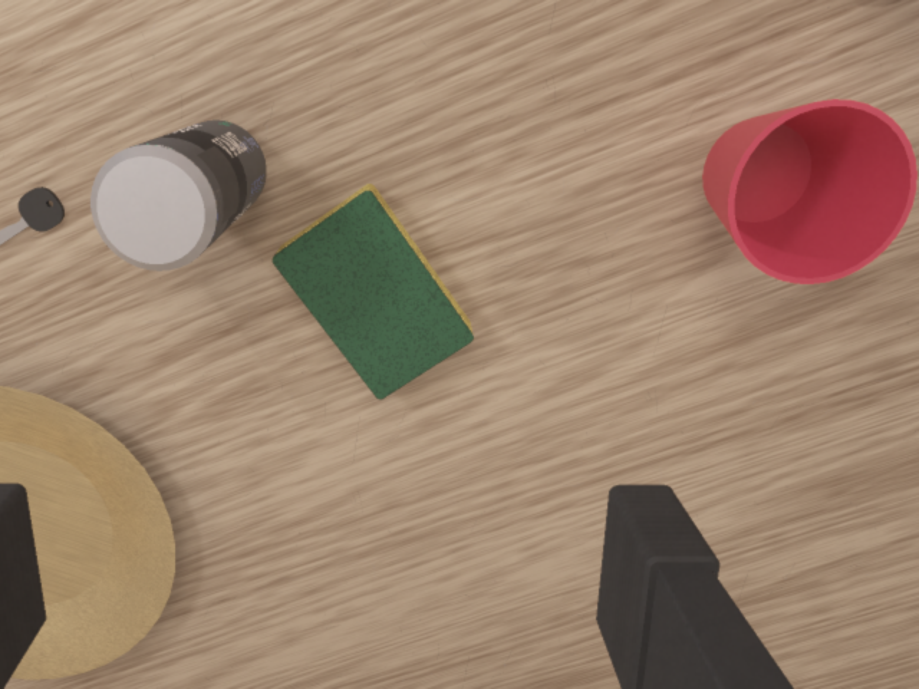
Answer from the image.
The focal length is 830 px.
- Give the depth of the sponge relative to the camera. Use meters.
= 0.460
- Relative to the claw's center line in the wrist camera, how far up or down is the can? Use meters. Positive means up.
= 0.015
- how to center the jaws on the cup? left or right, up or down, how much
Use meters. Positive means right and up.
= 0.242, 0.000
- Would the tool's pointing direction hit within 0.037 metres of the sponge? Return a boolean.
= False
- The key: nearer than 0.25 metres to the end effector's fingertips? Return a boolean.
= False
